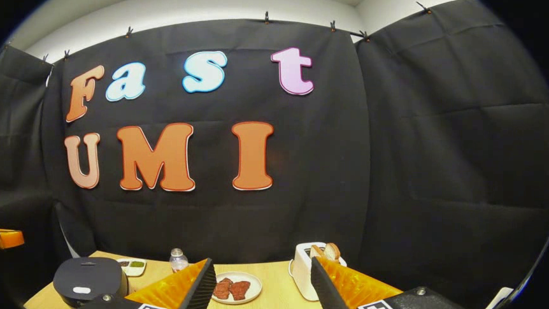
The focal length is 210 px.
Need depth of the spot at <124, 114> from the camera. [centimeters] 73.5 cm
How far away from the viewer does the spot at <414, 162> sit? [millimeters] 712 mm
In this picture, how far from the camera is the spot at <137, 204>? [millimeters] 742 mm
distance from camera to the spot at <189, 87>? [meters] 0.792 m
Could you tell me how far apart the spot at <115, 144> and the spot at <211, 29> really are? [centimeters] 80.5 cm
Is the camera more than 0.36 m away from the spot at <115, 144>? Yes
